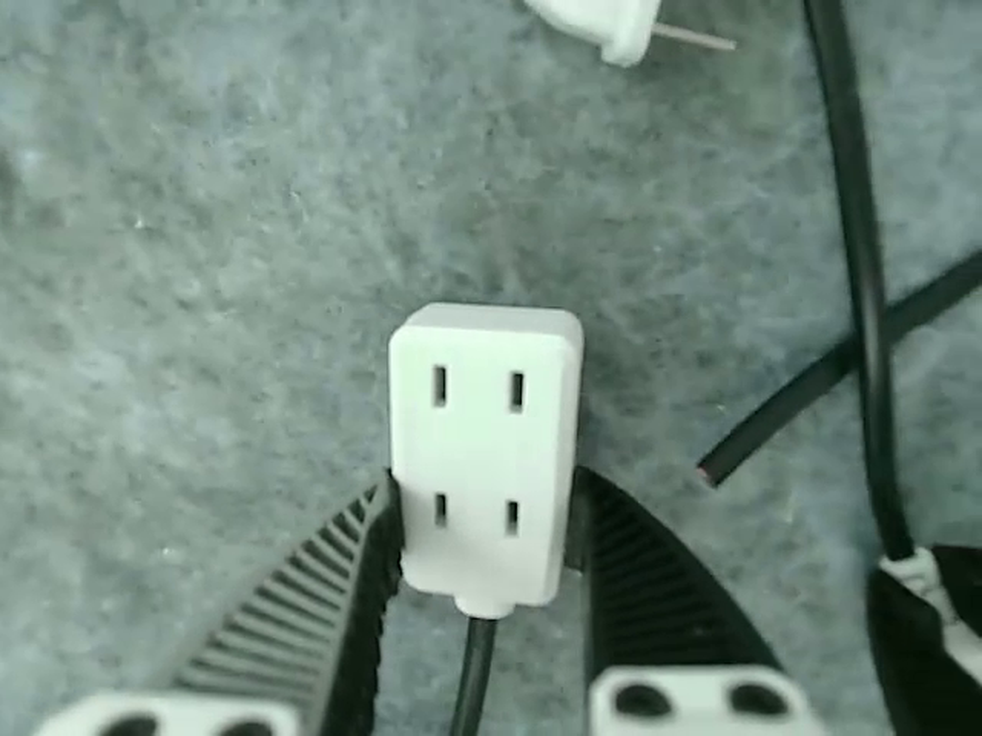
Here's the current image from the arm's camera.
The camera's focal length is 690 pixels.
Question: Can you tell me if the white socket block at pixel <487, 445> is too wide for a gripper that opens to 1 centimeter?
Answer: yes

Question: Please state how far the loose white two-prong plug at pixel <602, 23> has to travel left/right, up/down and forward/back, in directions relative to the camera, to get to the white socket block at pixel <487, 445>.
Answer: left: 1.7 centimeters, then down: 6.3 centimeters, then forward: 0.6 centimeters

